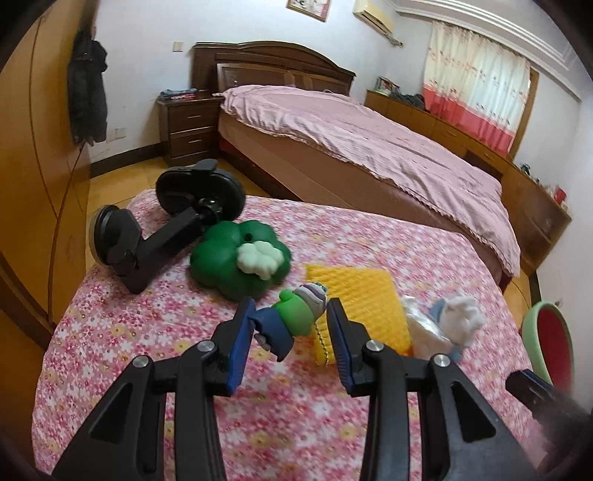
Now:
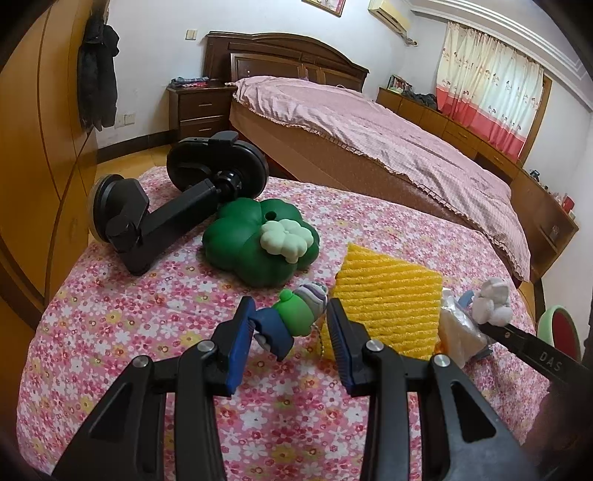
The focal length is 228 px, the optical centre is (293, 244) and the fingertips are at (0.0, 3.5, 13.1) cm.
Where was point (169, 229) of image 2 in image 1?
[161, 254]
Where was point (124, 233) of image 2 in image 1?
[123, 260]
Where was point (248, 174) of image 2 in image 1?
[228, 199]
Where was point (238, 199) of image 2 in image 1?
[220, 222]
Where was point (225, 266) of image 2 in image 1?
[208, 284]
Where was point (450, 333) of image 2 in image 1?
[414, 337]
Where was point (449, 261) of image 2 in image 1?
[424, 267]
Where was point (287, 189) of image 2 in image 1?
[266, 208]
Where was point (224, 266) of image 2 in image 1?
[208, 283]
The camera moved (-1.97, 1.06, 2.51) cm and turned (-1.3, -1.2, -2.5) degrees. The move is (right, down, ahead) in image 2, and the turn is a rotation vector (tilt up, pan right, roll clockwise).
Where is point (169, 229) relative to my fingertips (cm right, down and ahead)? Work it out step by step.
Same point in image 1: (161, 254)
Lens distortion: too large to triangulate
Depth ≈ 15.1 cm
Right of the camera ≈ -9.2 cm
Down from the camera ≈ -1.1 cm
From the fingertips = (right, down, depth) − fingertips = (-9.2, -1.1, 15.1) − (0.0, 3.5, 13.1) = (-9.2, -4.6, 2.0) cm
Between the fingers? no
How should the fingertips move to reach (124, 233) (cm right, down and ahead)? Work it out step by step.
Same point in image 1: (123, 260)
Lens distortion: too large to triangulate
Depth ≈ 11.8 cm
Right of the camera ≈ -11.0 cm
Down from the camera ≈ -0.7 cm
From the fingertips = (right, down, depth) − fingertips = (-11.0, -0.7, 11.8) − (0.0, 3.5, 13.1) = (-11.0, -4.2, -1.3) cm
Between the fingers? no
